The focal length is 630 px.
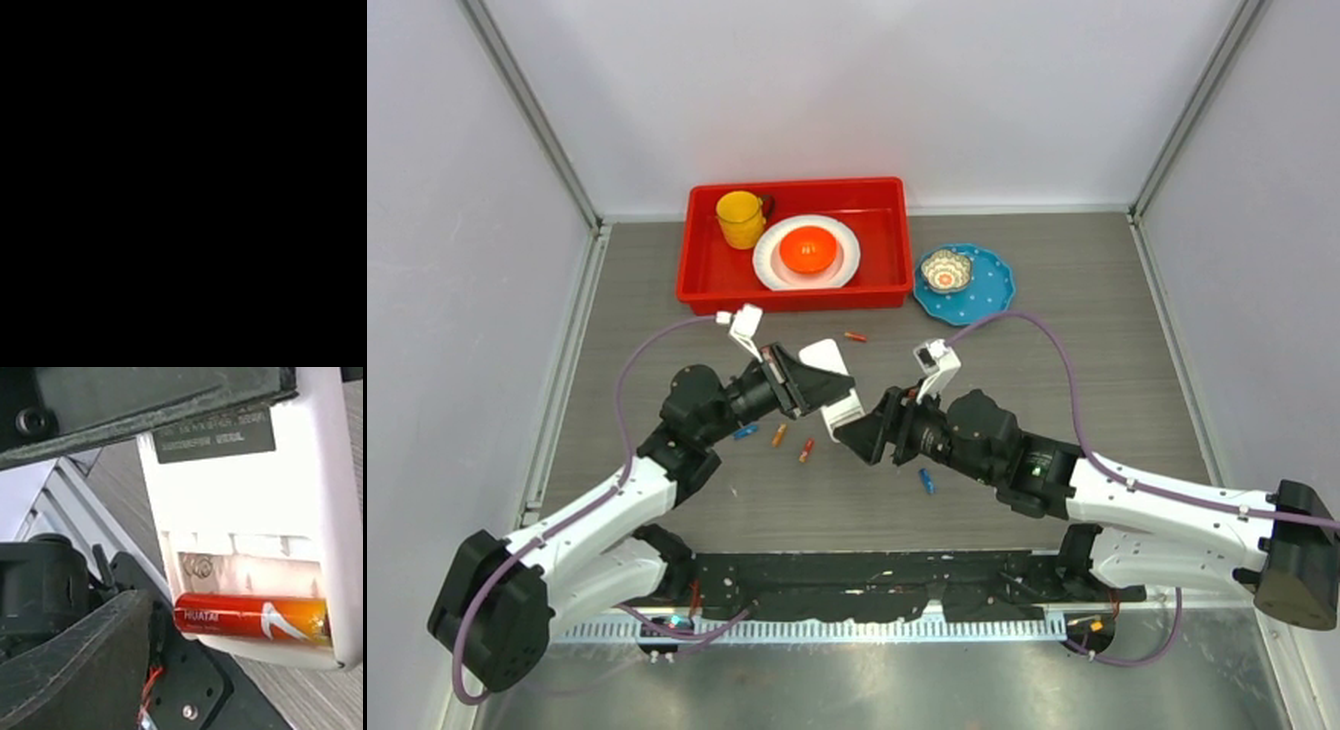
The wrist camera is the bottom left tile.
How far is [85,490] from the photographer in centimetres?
67.6

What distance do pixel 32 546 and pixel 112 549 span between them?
7.12 inches

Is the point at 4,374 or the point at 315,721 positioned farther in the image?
the point at 315,721

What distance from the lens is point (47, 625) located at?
403mm

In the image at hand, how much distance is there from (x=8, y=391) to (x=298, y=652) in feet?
0.279

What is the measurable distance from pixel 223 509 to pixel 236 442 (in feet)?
0.051

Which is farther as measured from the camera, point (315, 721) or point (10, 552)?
point (10, 552)

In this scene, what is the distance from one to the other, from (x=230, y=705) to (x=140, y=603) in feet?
1.014

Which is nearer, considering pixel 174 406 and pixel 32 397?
pixel 174 406

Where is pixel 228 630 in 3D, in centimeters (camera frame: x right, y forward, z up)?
(1.0, 13.7, -1.8)

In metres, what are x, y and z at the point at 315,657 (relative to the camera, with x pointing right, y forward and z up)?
(0.028, 0.126, -0.023)

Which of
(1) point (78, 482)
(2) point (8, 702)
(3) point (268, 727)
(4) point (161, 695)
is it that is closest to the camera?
(2) point (8, 702)

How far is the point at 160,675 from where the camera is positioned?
0.485m

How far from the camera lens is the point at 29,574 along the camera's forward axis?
414mm

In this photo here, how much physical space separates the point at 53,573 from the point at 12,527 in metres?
0.365

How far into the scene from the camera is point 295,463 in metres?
0.115

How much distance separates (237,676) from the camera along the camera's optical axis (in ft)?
1.428

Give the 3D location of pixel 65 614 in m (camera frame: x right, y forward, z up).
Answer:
(-0.072, 0.414, -0.042)

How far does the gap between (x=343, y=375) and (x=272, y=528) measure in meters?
0.034

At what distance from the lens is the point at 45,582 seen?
1.362ft

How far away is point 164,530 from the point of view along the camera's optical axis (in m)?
0.147

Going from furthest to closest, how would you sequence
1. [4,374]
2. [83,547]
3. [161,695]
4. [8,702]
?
[83,547], [161,695], [4,374], [8,702]

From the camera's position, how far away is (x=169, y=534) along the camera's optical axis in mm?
146
